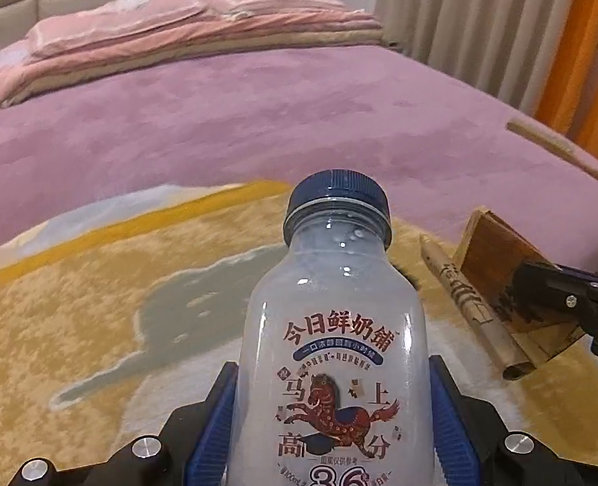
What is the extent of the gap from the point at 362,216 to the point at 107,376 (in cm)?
16.8

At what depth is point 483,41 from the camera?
178.6 centimetres

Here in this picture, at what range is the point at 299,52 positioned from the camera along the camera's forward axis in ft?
4.833

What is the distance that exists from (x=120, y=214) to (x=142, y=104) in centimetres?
82.9

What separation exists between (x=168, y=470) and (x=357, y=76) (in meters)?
1.372

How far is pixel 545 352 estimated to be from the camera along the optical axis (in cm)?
16.4

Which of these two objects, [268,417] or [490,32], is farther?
[490,32]

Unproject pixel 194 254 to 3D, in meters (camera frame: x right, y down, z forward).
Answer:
(-0.073, 0.008, 0.272)

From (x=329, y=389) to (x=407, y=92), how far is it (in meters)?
1.279

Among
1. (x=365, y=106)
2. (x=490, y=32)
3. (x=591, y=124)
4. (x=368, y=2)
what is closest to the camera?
(x=365, y=106)

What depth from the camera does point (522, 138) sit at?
3.410 feet

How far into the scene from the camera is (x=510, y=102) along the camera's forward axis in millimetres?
1764

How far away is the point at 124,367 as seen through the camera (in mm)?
205

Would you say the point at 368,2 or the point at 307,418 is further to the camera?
the point at 368,2

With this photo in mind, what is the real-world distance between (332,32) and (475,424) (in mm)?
1832

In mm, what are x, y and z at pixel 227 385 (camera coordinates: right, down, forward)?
(-20, 38, 101)

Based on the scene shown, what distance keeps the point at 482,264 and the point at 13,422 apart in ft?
0.906

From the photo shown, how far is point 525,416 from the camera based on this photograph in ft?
0.627

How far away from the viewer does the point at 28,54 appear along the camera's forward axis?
1064 mm

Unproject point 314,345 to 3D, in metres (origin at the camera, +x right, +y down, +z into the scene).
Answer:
(0.004, 0.025, 0.097)

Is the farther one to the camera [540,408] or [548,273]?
[540,408]

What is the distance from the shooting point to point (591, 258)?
70.9cm

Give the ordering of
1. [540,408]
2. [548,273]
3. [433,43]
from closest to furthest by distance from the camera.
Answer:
[548,273]
[540,408]
[433,43]
